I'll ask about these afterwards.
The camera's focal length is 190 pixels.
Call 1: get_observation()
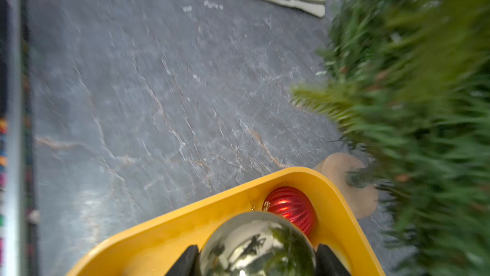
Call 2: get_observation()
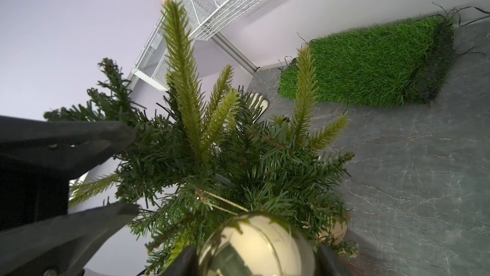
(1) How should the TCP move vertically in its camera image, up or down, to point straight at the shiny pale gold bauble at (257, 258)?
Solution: up
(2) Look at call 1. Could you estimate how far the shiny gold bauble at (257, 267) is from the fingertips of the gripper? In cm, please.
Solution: 3 centimetres
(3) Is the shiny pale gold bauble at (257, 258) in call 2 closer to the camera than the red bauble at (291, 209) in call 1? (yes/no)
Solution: yes
